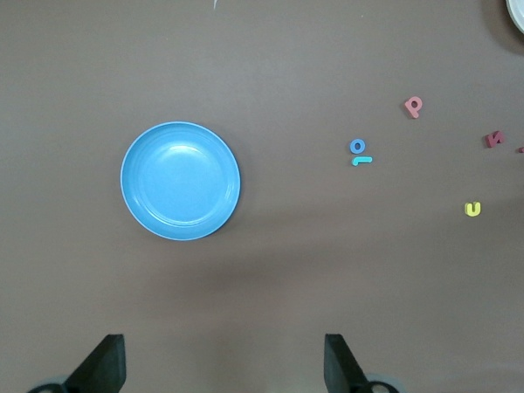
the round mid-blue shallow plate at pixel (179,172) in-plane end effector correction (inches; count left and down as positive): 4.1, -3.7
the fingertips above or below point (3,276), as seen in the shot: below
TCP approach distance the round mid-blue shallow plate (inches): 16.5
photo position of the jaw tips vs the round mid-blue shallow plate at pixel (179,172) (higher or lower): lower
